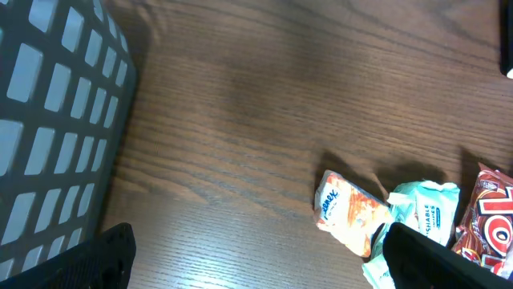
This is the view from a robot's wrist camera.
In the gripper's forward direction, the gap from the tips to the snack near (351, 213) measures 10 cm.
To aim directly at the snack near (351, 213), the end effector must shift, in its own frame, down.
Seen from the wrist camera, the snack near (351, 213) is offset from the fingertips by 8 cm right.
